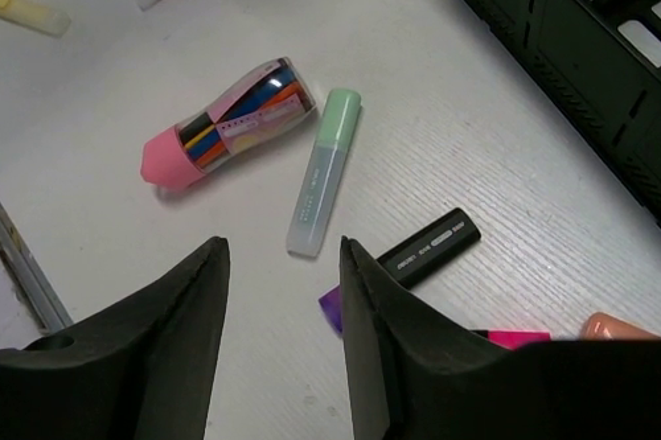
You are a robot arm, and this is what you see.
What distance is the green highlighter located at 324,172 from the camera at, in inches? 13.6 inches
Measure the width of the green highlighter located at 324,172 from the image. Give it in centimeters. 2.2 centimeters
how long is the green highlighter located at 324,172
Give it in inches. 4.6 inches
